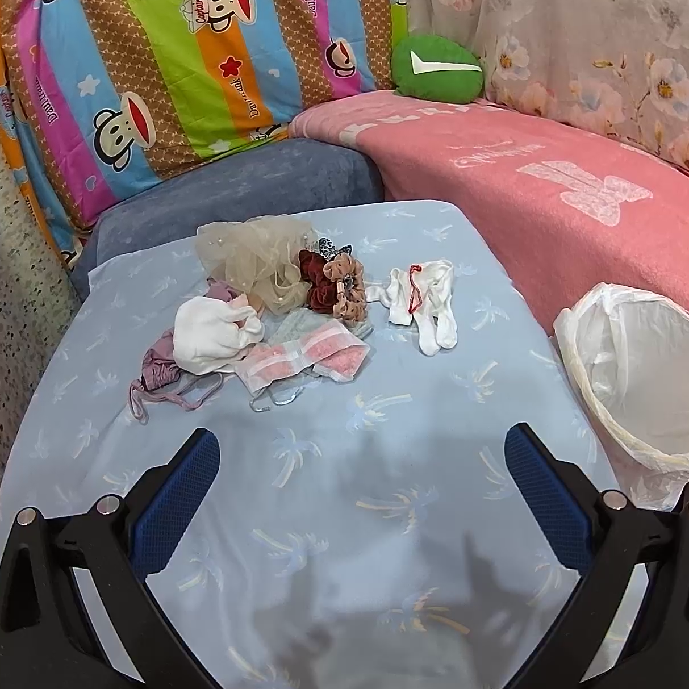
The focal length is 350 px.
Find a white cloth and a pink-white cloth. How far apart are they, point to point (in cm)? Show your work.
White cloth: pixel (208, 339), depth ≈ 30.6 cm
Pink-white cloth: pixel (331, 349), depth ≈ 30.7 cm
Difference across the image ≈ 11.8 cm
Depth difference = 30.7 − 30.6 = 0.1 cm
Total distance = √(difference across the image² + depth difference²) = √(11.8² + 0.1²) = 11.8 cm
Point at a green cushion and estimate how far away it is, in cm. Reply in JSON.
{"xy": [419, 78], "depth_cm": 102.8}
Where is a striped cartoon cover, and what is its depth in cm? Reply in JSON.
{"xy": [151, 67], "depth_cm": 59.9}
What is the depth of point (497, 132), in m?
0.743
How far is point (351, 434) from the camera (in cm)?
27.3
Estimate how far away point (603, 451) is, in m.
0.230
